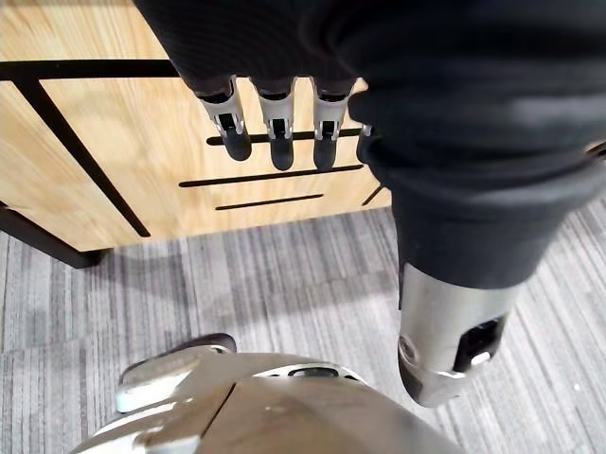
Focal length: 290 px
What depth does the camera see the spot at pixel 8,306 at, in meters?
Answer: 0.538 meters.
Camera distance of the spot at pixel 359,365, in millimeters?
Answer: 644 millimeters.
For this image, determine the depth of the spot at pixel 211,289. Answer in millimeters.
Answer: 637 millimeters.
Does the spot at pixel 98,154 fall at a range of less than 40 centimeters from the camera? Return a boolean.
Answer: True
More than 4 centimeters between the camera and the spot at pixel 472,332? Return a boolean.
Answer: True
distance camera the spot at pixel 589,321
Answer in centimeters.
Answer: 83.3 centimeters.
